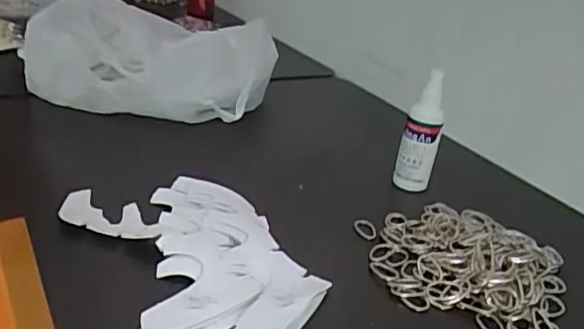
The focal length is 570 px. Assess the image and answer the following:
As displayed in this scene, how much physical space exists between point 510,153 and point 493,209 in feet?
0.504

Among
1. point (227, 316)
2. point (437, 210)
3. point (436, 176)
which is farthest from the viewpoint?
point (436, 176)

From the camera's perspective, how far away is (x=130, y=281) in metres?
0.495

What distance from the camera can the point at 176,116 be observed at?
69.3cm

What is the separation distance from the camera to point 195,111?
0.686 meters

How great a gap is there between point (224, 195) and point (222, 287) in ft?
0.412

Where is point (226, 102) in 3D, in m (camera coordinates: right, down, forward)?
(-0.084, -0.080, 0.728)

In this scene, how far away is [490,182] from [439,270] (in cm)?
22.2

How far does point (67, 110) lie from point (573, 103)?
2.141 ft

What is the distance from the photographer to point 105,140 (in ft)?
2.308

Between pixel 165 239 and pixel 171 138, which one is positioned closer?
pixel 165 239

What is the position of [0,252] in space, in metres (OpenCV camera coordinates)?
(-0.234, 0.070, 0.452)

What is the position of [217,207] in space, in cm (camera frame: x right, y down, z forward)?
(-6.8, 3.9, 51.9)

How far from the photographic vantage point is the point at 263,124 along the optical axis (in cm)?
79.0

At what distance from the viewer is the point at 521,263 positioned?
1.628ft

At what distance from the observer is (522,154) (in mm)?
807

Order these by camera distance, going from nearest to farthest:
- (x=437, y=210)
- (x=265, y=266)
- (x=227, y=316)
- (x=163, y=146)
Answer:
(x=227, y=316) < (x=265, y=266) < (x=437, y=210) < (x=163, y=146)

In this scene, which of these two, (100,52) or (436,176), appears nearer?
(436,176)

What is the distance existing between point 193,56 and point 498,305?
51.4 cm

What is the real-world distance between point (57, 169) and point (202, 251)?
31.6cm

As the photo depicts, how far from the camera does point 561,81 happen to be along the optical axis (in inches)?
29.35

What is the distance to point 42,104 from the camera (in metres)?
0.685
